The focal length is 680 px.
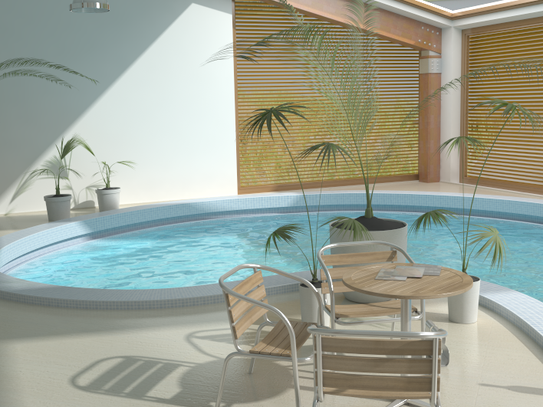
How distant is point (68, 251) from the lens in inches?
365

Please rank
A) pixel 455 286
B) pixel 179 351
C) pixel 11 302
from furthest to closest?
pixel 11 302 > pixel 179 351 > pixel 455 286

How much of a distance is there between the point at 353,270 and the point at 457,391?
0.93 meters

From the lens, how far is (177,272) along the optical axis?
315 inches

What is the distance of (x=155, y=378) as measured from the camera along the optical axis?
4258mm

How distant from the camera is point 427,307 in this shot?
559 cm

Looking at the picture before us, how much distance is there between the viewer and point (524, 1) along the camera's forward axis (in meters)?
11.3

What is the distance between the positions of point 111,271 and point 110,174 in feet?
9.53

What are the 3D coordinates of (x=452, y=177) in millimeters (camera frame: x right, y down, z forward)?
(3620, -521, 13675)

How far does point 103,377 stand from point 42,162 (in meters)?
7.51

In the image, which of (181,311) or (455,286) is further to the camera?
(181,311)

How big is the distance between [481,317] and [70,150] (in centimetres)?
721

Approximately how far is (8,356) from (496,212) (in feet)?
27.8

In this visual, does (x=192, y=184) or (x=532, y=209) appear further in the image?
(x=192, y=184)

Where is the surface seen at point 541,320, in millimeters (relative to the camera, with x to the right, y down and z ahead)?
(1952, 848, 4969)

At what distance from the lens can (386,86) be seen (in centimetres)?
1893

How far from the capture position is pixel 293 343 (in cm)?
355

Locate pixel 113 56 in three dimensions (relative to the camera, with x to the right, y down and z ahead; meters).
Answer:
(-2.65, -2.47, 11.32)

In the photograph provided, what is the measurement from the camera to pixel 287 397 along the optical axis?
395 centimetres

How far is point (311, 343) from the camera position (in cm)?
482

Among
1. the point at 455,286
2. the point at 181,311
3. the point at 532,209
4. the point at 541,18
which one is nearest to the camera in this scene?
the point at 455,286

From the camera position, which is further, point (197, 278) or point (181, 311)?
point (197, 278)

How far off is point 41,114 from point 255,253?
15.1 feet
